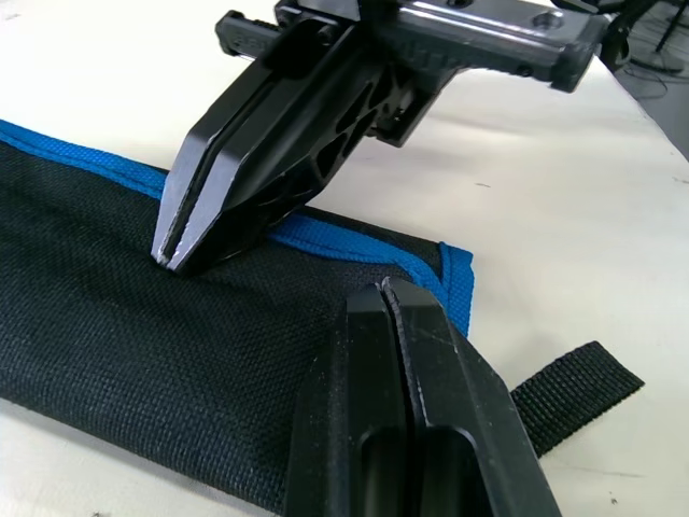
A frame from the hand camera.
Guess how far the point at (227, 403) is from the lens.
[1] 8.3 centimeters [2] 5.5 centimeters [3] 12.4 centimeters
1
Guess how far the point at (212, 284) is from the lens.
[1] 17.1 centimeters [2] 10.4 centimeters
2
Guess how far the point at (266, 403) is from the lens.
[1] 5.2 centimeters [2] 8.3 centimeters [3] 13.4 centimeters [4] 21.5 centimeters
2
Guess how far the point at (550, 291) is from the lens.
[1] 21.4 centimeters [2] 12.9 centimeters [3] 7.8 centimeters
2
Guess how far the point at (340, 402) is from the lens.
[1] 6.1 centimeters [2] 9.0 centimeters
1
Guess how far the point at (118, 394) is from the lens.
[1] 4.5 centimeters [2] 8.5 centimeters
2
